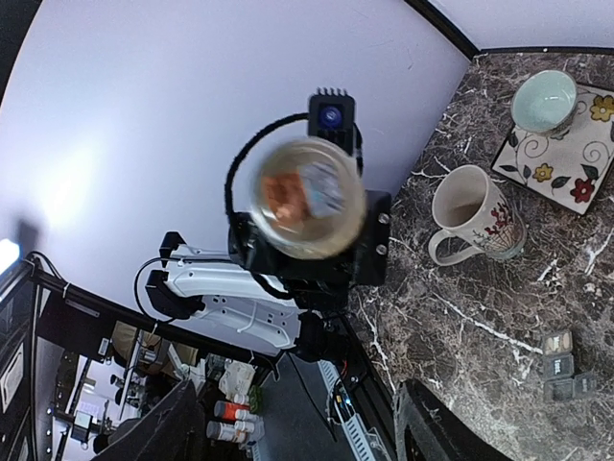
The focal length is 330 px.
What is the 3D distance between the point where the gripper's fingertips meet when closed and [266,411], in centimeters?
87.0

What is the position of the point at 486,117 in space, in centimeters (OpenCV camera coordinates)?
(37.7, -22.6, 55.6)

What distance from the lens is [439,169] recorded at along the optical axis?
63.6 cm

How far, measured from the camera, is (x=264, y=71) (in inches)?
24.59

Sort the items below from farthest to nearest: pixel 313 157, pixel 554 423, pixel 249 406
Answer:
pixel 249 406
pixel 554 423
pixel 313 157

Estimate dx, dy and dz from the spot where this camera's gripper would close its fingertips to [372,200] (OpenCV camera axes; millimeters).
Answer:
(47, -72, 111)

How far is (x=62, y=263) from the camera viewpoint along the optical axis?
2.175 ft

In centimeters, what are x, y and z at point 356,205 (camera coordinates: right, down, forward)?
(2.0, -0.9, 11.1)

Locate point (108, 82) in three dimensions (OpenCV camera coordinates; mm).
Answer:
(-391, -307, 554)

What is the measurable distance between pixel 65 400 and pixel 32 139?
13.760 feet

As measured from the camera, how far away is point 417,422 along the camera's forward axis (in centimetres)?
7.7

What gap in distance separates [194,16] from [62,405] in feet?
14.463

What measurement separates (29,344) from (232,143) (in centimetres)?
465.4

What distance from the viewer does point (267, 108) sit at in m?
0.655

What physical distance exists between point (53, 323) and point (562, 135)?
120.7 centimetres

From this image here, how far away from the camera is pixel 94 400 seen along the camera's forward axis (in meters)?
2.863

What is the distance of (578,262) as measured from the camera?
314 mm

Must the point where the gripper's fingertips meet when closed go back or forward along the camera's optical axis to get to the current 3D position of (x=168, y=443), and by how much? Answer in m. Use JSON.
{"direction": "back", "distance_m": 0.025}

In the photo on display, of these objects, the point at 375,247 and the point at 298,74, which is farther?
the point at 298,74

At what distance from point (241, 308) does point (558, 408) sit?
505mm

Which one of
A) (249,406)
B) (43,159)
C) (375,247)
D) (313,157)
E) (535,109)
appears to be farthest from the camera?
(249,406)

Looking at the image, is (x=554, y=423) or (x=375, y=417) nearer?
(x=554, y=423)

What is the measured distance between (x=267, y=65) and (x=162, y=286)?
48.0cm

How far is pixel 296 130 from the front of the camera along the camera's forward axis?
687mm

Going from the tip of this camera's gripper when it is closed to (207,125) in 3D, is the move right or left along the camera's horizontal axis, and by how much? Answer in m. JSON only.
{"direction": "left", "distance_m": 0.188}

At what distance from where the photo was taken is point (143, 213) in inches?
26.54

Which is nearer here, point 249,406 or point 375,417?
point 375,417
